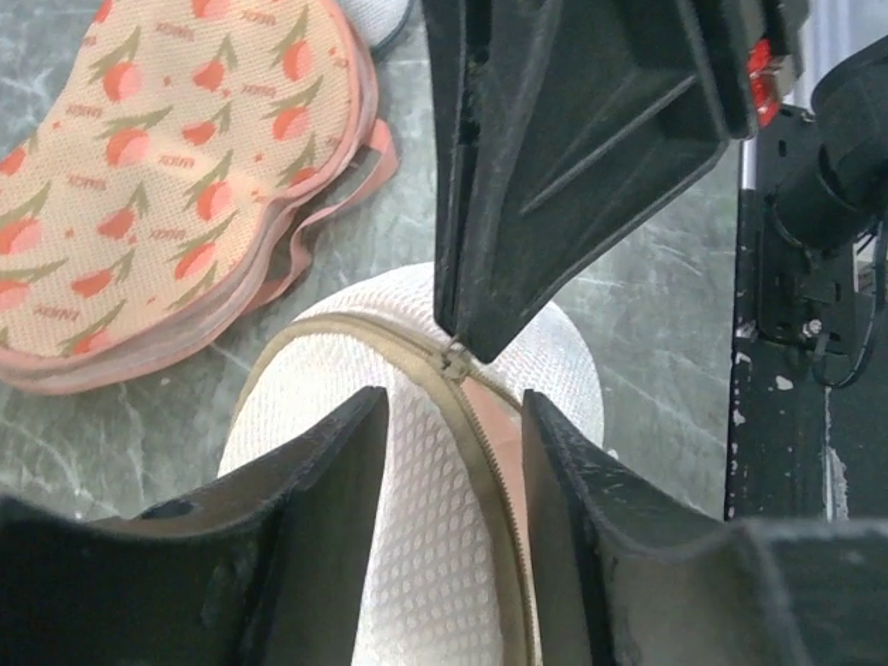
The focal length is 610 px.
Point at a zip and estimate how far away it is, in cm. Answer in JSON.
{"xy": [444, 361], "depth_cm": 14.7}
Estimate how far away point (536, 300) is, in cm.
14.8
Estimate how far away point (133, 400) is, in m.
0.357
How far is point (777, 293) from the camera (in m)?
0.416
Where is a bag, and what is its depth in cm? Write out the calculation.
Pixel: (120, 226)
Edge pixels: (61, 94), (280, 295)
Apparent size = √((280 − 61)² + (295 − 94)²) = 297 px
Actual size ≈ 18.9 cm
Depth = focal length × actual size ÷ apparent size = 610 × 18.9 ÷ 297 = 38.8 cm
